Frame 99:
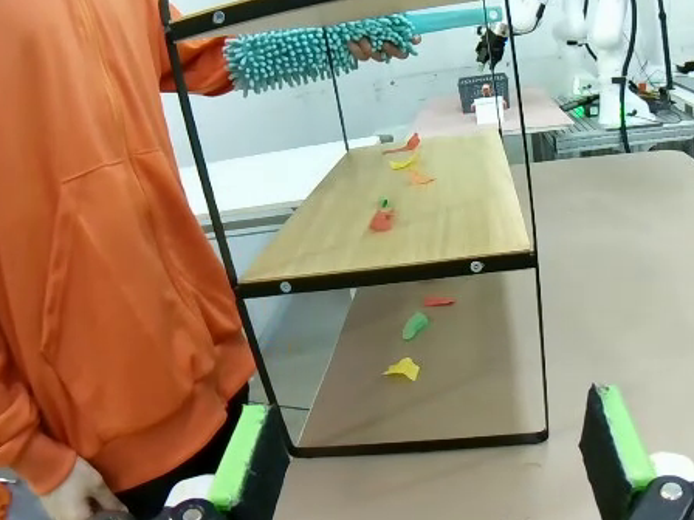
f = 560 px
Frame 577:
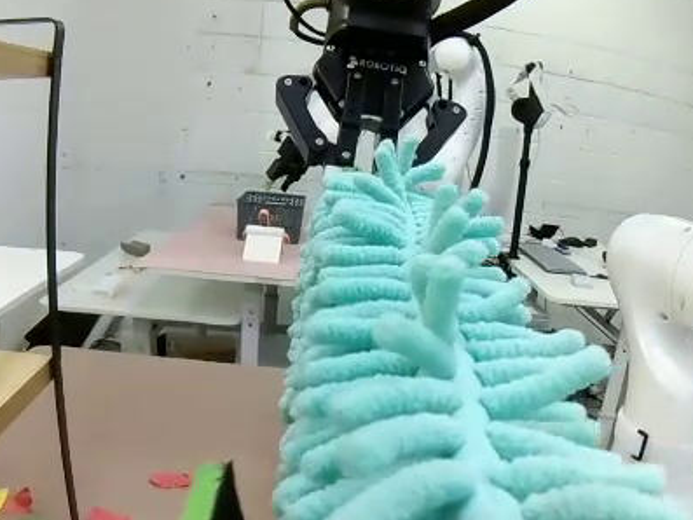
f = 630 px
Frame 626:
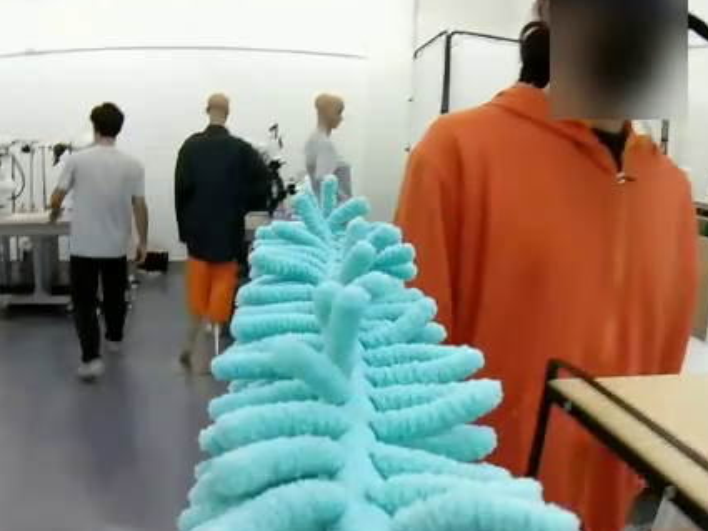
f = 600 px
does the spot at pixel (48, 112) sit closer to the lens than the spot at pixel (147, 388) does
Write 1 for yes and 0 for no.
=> 0
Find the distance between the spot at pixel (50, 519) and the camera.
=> about 1909 millimetres
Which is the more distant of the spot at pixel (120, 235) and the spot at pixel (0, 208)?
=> the spot at pixel (0, 208)
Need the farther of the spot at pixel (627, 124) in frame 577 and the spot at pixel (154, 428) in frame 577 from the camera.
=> the spot at pixel (627, 124) in frame 577
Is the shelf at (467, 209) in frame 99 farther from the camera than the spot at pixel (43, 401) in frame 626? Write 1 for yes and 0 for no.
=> 0
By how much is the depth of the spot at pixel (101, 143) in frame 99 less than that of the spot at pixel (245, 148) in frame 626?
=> 2811 millimetres
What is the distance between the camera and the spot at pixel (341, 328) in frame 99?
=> about 619 millimetres
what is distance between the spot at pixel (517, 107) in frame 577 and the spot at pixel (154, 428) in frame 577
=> about 1888 millimetres
